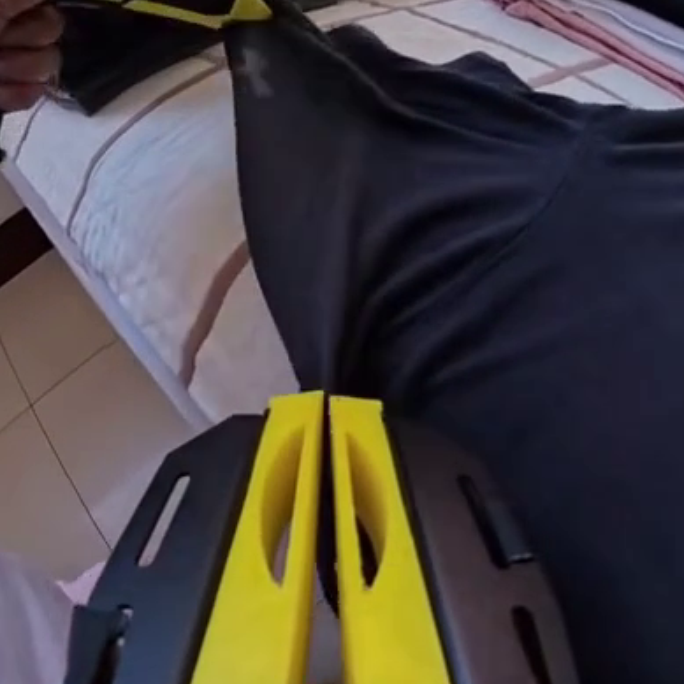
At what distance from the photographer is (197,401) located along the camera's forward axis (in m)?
0.275

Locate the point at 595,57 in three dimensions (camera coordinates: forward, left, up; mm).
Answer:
(393, -227, 273)

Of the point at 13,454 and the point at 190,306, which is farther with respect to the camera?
the point at 13,454

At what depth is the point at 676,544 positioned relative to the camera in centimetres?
14.7

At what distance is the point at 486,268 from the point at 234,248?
127mm

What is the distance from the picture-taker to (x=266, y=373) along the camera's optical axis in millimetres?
238

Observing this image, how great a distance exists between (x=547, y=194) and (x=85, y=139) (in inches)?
13.82

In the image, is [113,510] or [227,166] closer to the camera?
[227,166]

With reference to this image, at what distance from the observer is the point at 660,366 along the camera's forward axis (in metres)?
0.185

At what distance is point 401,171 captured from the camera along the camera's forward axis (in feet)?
0.834

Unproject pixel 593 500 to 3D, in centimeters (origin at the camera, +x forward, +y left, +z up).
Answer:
(16.2, -9.4, -5.4)

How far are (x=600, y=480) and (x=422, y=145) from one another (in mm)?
197

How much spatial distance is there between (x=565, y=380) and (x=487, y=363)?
1.27 inches

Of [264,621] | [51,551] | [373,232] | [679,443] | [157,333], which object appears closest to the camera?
[264,621]

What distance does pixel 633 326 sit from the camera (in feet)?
0.648

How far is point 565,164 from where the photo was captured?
257 mm

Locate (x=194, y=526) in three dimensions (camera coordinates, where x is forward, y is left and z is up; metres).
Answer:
(0.080, 0.026, -0.032)

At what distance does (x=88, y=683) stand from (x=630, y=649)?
173mm

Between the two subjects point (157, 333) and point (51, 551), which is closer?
point (157, 333)

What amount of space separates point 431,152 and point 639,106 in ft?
0.675

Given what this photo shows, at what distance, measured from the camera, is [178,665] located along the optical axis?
0.056m

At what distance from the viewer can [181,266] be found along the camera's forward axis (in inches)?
10.87

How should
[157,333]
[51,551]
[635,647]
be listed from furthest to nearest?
[51,551]
[157,333]
[635,647]
